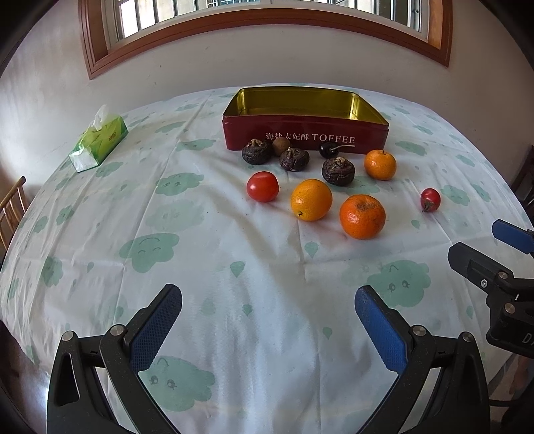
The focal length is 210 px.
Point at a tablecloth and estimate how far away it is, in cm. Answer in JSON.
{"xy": [233, 300], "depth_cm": 14.5}
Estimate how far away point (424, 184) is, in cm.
22.3
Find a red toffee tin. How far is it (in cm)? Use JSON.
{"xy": [305, 133], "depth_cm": 24.3}
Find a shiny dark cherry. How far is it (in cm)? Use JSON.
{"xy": [329, 150], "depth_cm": 23.8}
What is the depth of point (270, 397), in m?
0.099
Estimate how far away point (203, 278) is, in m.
0.157
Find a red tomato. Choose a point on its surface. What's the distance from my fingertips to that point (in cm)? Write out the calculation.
Where the fingertips would meet: at (268, 279), depth ~ 13.1 cm
Red tomato: at (262, 186), depth ~ 19.0 cm
Forward = object depth - fingertip depth = 19.0 - 13.1 = 5.9 cm
Right of the fingertips ~ -0.6 cm
Down from the fingertips ~ -7.2 cm
Distance = sqrt(forward**2 + right**2 + down**2) = sqrt(5.9**2 + (-0.6)**2 + (-7.2)**2) = 9.3 cm
